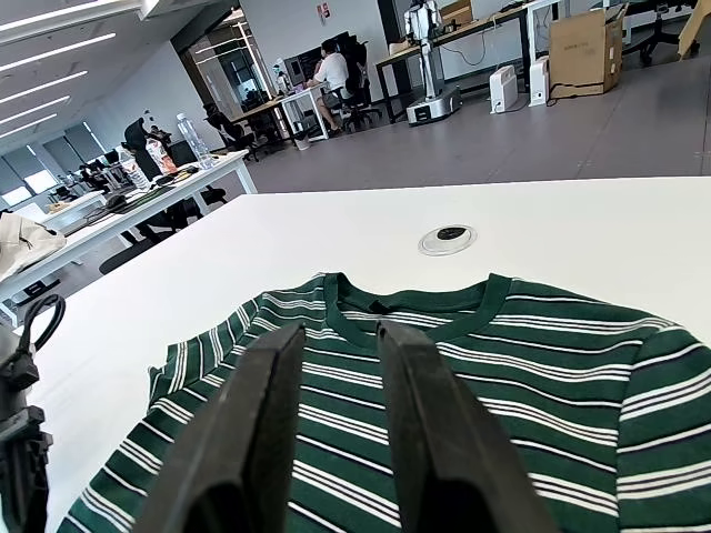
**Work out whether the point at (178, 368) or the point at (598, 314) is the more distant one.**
The point at (178, 368).

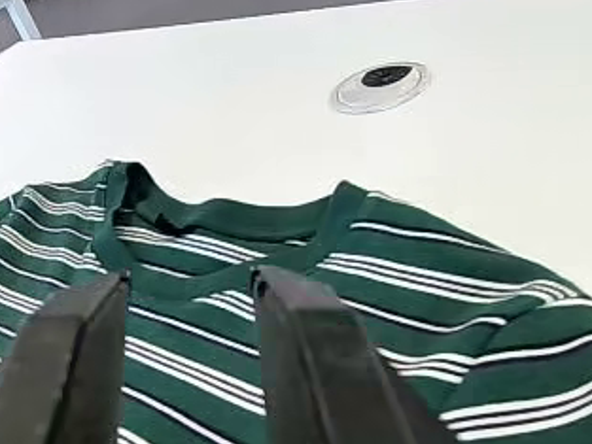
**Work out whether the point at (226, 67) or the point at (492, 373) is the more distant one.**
The point at (226, 67).

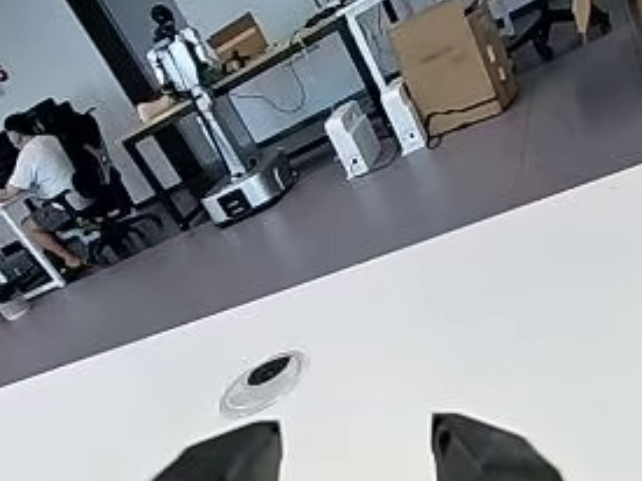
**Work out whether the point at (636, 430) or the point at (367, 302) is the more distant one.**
The point at (367, 302).

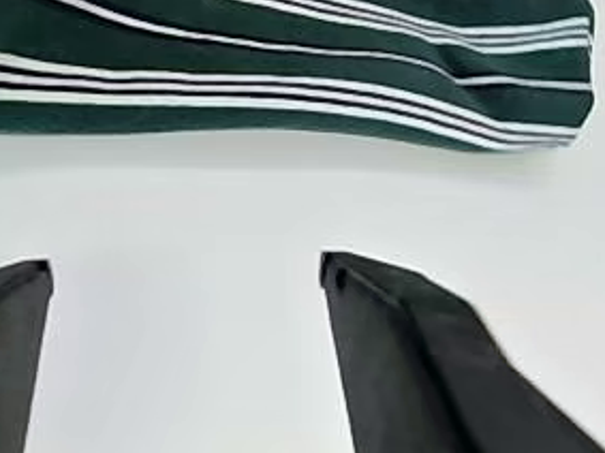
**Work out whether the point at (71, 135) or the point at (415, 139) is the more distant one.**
The point at (415, 139).

